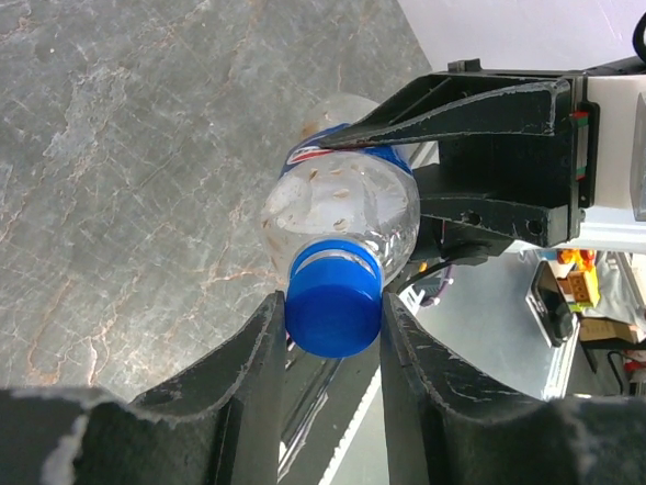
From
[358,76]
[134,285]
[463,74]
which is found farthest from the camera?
[358,76]

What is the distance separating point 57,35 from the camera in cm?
34.2

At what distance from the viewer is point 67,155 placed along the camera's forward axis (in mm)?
337

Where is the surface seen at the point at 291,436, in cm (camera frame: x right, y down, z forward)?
(-0.6, 3.5, 8.5)

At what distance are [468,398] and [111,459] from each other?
0.177 feet

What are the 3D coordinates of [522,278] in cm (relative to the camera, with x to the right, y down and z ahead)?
(35.5, 6.3, 82.6)

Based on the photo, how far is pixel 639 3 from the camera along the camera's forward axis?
1.823 ft

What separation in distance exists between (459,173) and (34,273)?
27.5 centimetres

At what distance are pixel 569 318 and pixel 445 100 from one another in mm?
730

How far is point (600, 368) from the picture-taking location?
3.095 meters

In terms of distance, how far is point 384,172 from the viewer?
0.215 metres

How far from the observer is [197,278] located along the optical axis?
395mm

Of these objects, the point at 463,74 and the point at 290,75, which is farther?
the point at 290,75

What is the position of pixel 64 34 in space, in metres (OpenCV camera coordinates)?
(-0.186, -0.150, 0.346)

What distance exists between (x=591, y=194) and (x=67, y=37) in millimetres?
359

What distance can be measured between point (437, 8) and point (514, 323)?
50.9 cm

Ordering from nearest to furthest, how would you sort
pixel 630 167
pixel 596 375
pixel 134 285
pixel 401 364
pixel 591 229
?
pixel 401 364
pixel 630 167
pixel 134 285
pixel 591 229
pixel 596 375

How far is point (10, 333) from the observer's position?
0.301 metres

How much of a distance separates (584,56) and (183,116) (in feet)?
1.765

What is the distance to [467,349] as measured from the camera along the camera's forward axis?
2.189 ft

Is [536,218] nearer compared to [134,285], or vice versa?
[536,218]

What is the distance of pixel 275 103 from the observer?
47.8cm

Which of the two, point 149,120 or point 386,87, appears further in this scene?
point 386,87
